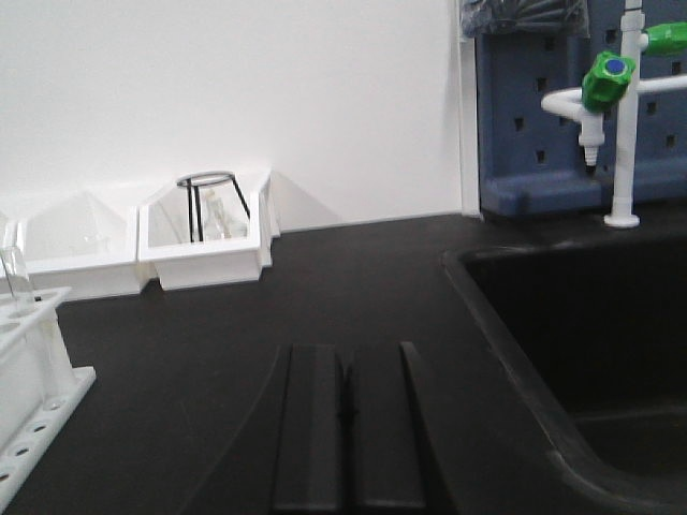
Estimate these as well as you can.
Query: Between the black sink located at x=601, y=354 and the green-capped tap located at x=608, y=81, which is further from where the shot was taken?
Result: The black sink.
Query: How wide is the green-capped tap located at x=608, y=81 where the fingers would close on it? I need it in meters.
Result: 0.04 m.
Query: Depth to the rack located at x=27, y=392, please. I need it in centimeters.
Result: 43 cm.
